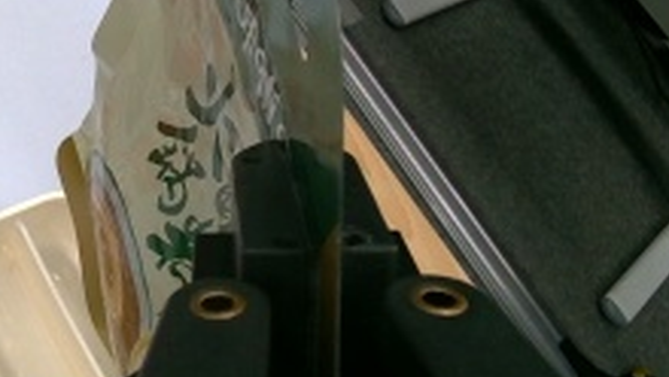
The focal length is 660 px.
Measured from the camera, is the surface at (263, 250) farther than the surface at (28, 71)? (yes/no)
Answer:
no
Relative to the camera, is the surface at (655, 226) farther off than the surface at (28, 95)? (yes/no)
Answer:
yes
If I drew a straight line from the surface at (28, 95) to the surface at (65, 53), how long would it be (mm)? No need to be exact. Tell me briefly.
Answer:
36 millimetres or so.
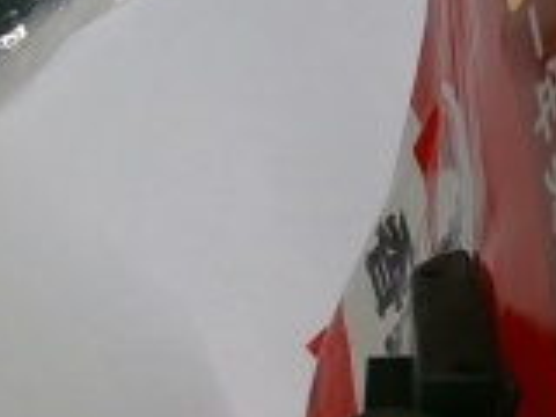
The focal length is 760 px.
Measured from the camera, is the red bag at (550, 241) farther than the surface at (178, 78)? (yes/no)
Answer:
no
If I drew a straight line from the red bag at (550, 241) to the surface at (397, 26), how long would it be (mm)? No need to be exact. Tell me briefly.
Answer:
431 millimetres or so.
